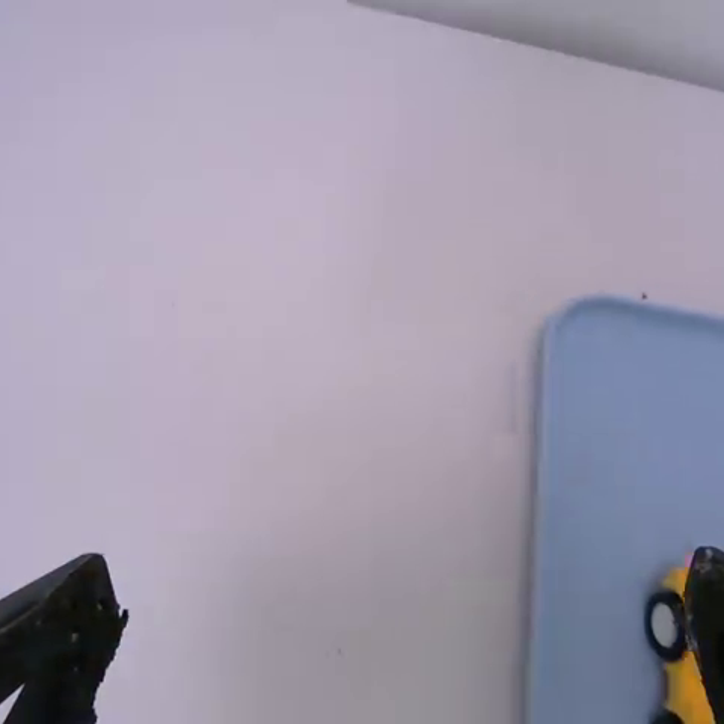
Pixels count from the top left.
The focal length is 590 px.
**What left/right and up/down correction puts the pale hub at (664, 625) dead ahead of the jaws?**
right 11.6 cm, down 14.1 cm

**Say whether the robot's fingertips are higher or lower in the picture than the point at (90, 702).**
higher

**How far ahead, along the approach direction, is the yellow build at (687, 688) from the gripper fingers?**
about 8.8 cm

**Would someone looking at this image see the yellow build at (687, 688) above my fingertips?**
no

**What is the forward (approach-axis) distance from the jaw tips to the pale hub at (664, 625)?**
about 11.3 cm

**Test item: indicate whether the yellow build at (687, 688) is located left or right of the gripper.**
right

